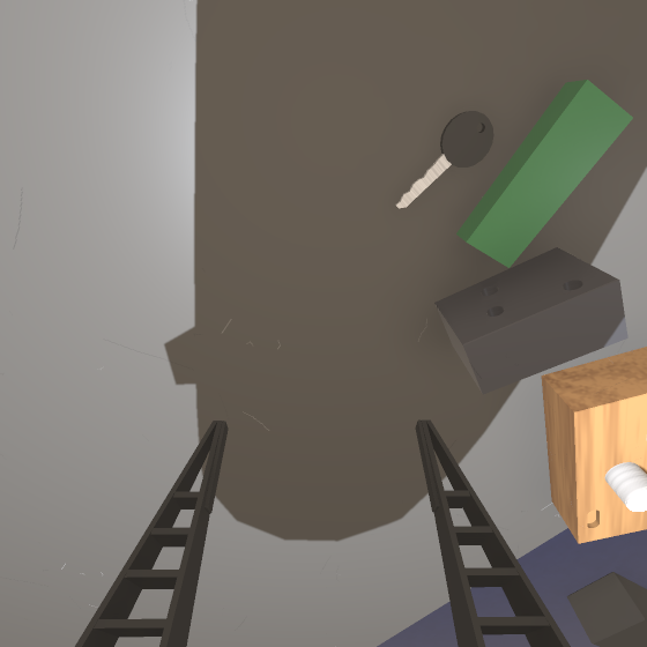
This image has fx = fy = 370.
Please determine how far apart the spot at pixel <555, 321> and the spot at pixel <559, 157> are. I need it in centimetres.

7.3

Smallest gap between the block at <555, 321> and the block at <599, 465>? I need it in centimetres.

5.0

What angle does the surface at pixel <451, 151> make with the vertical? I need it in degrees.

89

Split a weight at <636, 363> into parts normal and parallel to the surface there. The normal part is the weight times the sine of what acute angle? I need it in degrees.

0

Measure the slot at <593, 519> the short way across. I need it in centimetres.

0.8

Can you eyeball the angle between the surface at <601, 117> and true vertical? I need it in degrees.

90

